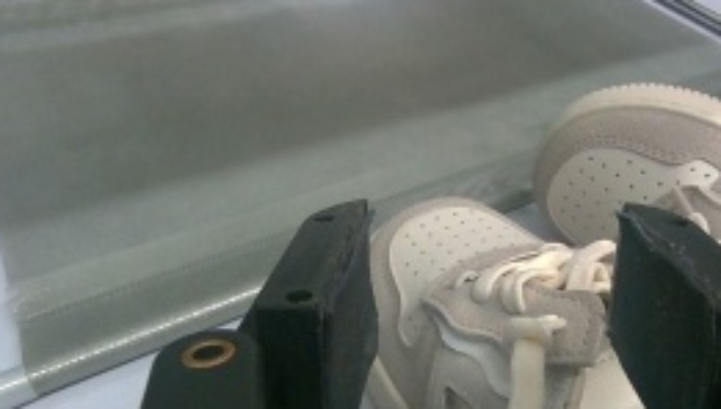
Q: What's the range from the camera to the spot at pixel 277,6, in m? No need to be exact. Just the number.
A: 0.39
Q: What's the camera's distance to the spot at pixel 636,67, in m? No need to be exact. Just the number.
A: 0.35
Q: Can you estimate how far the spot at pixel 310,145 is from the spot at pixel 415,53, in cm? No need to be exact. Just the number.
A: 11
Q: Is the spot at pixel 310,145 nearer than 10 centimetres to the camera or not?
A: No.
